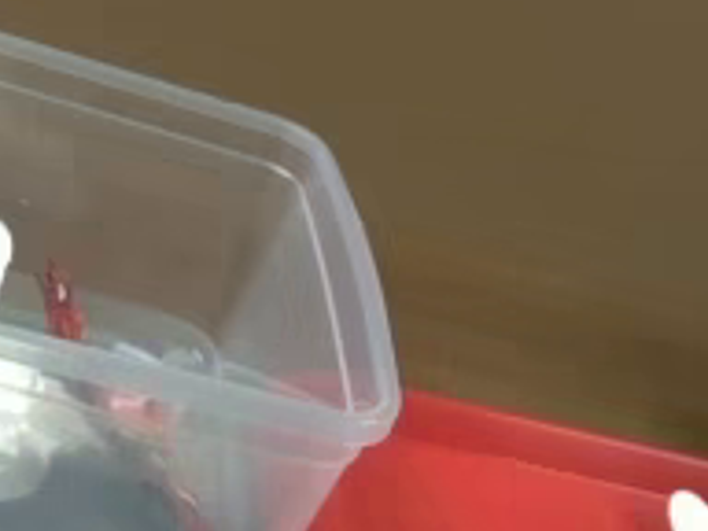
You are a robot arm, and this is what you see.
Input: Guess how far pixel 300,459 is from the lens. Use centimetres. Tell me briefly.
Output: Pixel 300,459 sits 28.0 centimeters from the camera.
Input: Between pixel 252,521 and pixel 680,403, which is nearer the lens? Tell me briefly.
Output: Pixel 680,403 and pixel 252,521 differ in depth, and the closer of them is pixel 252,521.
Input: Please tell me the depth of pixel 462,470 as seen from the camera. Use centimetres. Tell me briefly.
Output: The camera is separated from pixel 462,470 by 47.3 centimeters.
